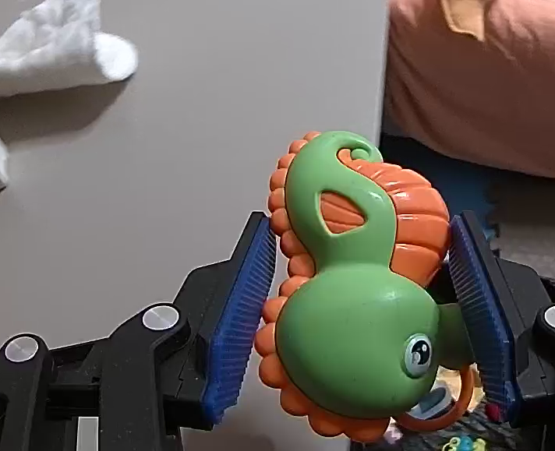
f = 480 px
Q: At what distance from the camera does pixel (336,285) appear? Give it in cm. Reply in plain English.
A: The range from the camera to pixel (336,285) is 10.1 centimetres.
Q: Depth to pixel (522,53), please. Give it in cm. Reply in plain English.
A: In this image, the depth of pixel (522,53) is roughly 69.6 centimetres.
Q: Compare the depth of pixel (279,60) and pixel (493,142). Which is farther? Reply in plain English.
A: In terms of distance to the camera, between pixel (279,60) and pixel (493,142) the larger belongs to pixel (493,142).
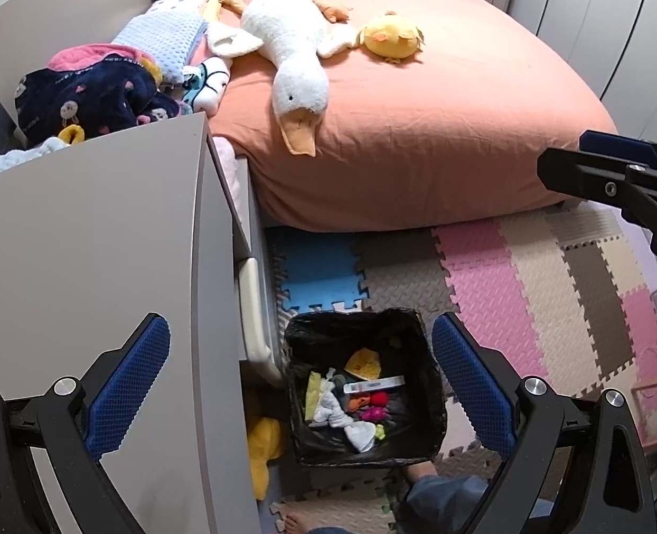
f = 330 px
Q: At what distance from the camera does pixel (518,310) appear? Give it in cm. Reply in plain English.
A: The range from the camera to pixel (518,310) is 99.3 centimetres.
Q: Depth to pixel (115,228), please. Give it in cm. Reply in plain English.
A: In this image, the depth of pixel (115,228) is roughly 23.8 centimetres.
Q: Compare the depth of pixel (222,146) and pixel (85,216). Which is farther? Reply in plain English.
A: In terms of distance to the camera, between pixel (222,146) and pixel (85,216) the larger belongs to pixel (222,146).
